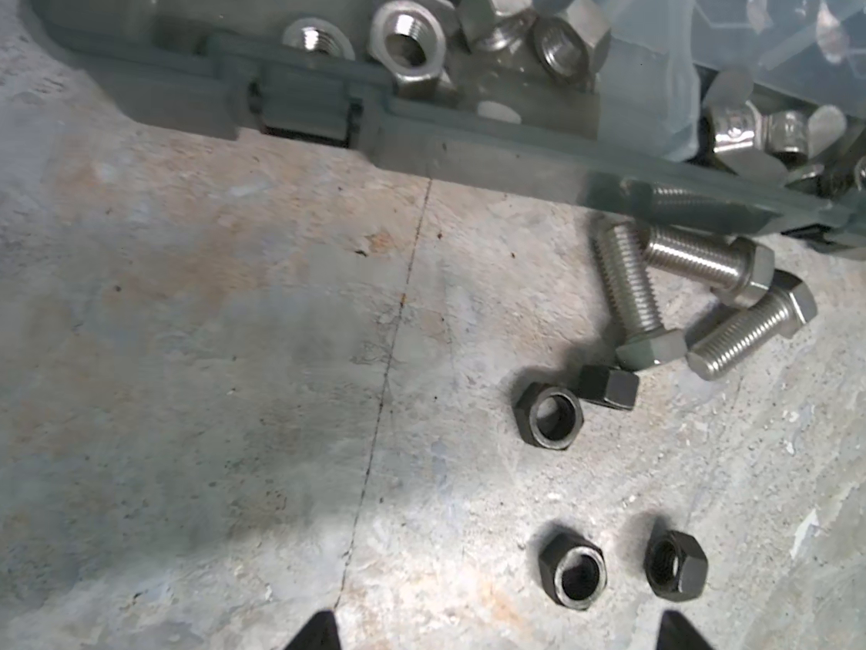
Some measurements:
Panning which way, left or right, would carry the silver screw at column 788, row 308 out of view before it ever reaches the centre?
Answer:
Left.
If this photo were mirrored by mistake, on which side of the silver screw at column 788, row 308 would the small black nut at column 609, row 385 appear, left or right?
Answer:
Right.
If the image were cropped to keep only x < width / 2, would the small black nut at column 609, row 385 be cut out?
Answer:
Yes.
